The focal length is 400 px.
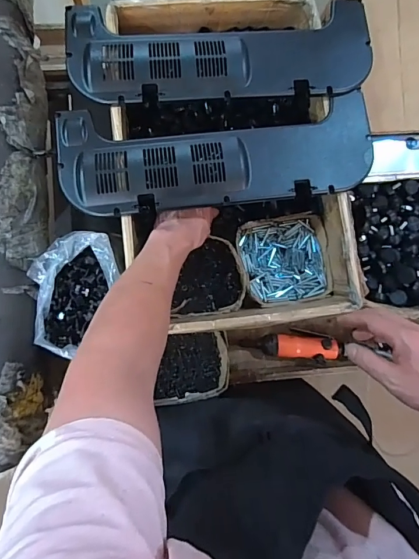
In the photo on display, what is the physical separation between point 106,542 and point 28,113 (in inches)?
21.62

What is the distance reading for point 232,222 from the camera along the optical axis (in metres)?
0.725

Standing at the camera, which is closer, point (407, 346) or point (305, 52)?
point (407, 346)

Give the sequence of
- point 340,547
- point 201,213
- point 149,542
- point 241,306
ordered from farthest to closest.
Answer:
point 241,306 > point 201,213 > point 340,547 > point 149,542

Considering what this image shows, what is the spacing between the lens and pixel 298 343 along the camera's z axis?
0.792m

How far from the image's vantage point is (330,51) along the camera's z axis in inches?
23.02

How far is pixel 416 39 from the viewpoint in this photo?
2.120ft

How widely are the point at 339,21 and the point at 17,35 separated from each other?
1.701 feet

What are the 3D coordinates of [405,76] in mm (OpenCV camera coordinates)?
(349, -364, 660)

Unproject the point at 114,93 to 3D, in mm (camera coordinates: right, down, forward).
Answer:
(-143, -282, 554)

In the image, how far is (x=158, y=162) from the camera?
21.92 inches

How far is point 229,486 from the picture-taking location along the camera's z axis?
0.459 meters

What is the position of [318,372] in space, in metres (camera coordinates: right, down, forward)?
(0.207, 0.168, 0.799)

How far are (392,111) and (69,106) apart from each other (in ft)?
2.171

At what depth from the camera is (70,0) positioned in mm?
1112

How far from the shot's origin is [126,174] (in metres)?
0.555

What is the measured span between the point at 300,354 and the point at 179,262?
36.0 cm

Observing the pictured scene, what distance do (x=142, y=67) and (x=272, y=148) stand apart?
23.2 centimetres

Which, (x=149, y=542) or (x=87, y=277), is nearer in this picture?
(x=149, y=542)

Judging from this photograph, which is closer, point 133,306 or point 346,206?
point 133,306

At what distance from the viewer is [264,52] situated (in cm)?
57.3

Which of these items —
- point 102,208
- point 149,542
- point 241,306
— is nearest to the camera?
point 149,542

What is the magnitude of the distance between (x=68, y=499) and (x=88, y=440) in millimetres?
39
